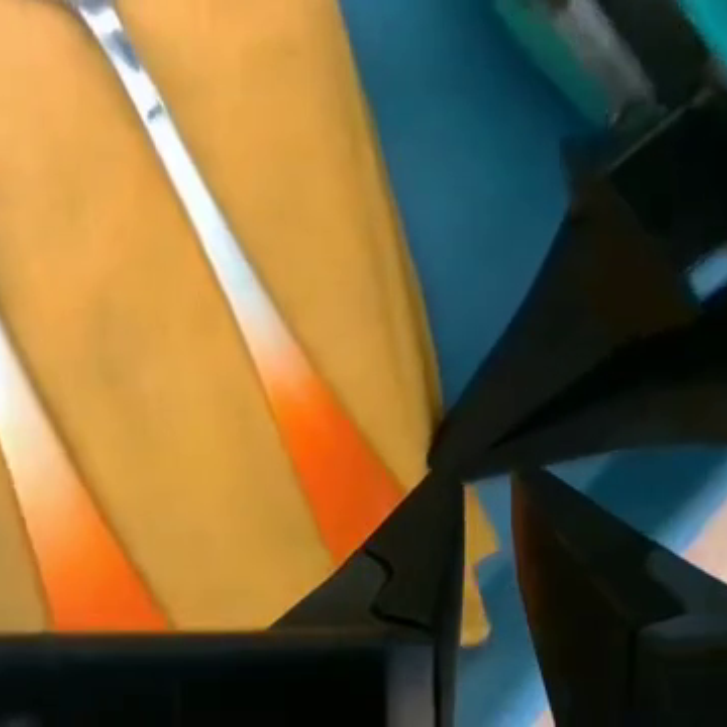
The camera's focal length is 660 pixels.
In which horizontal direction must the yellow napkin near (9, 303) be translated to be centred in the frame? Right.
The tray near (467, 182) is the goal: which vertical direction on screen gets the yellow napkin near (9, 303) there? Up.
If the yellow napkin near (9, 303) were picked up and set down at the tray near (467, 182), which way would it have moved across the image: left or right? Right.
